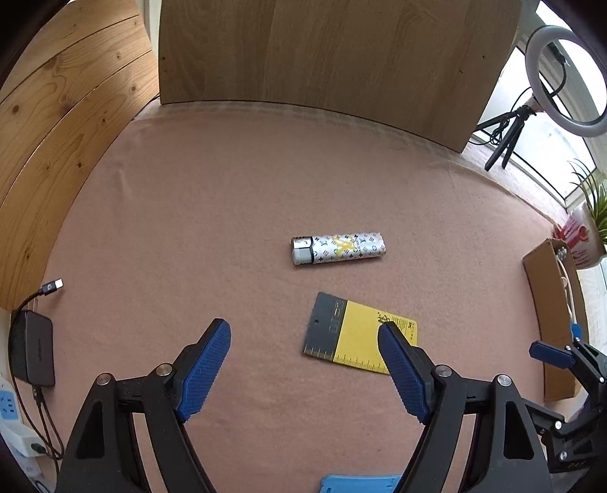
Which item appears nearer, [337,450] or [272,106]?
[337,450]

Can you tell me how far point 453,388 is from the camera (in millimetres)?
56

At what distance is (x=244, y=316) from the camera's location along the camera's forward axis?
16.7cm

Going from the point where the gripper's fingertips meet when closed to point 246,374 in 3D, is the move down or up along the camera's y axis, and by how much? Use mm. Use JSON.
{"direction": "down", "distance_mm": 48}

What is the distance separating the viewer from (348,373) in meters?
0.16

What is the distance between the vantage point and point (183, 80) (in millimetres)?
252

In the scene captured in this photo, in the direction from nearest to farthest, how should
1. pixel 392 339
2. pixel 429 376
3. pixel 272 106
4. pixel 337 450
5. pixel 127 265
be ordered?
pixel 429 376 < pixel 392 339 < pixel 337 450 < pixel 127 265 < pixel 272 106

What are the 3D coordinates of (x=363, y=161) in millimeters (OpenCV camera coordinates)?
(74, -120, 270)

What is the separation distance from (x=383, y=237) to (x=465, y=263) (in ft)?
0.38

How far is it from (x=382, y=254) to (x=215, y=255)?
14.6 centimetres

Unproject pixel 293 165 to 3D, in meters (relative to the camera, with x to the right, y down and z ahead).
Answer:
(-0.012, -0.101, 0.244)

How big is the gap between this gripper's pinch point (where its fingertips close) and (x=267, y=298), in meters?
0.05

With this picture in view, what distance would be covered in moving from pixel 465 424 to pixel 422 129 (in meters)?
0.44

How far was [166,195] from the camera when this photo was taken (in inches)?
7.88

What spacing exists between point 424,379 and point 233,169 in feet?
0.79

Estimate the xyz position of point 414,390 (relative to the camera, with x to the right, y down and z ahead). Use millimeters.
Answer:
(37, 45, 63)

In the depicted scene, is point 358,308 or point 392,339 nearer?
point 392,339

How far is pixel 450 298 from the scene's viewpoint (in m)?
0.20

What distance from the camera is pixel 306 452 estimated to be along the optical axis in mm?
128

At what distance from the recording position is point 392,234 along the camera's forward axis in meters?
0.23

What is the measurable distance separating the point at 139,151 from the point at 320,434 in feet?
1.17

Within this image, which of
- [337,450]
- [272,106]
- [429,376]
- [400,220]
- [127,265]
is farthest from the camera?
[272,106]

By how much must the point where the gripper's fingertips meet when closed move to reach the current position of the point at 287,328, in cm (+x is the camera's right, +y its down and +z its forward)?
(-1.2, 1.8, 3.8)

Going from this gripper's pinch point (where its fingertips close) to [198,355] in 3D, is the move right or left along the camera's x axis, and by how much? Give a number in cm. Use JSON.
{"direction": "left", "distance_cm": 3.9}

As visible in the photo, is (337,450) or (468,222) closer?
(337,450)

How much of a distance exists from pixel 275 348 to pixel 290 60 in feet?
1.19

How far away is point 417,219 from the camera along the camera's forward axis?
0.24 meters
